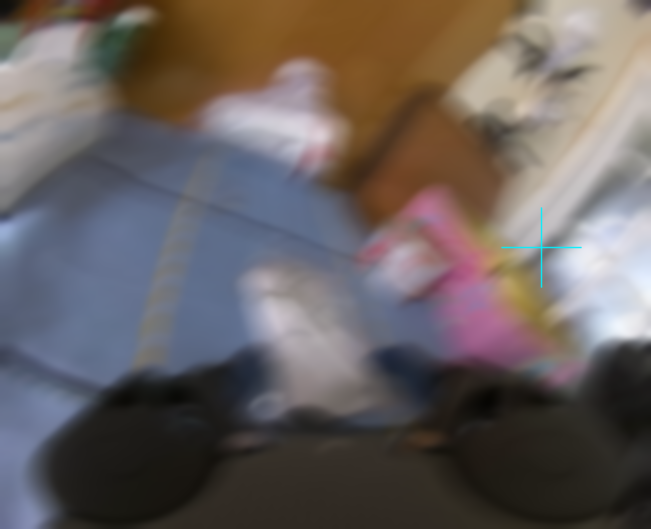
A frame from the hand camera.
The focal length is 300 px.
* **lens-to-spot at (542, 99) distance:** 36 cm
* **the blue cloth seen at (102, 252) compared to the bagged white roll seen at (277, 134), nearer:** The blue cloth
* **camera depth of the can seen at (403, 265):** 27 cm
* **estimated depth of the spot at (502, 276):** 59 cm
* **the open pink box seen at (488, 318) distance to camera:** 26 cm
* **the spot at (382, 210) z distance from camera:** 46 cm
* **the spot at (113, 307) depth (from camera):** 12 cm
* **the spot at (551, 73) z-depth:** 31 cm
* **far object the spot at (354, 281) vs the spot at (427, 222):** The spot at (427, 222)
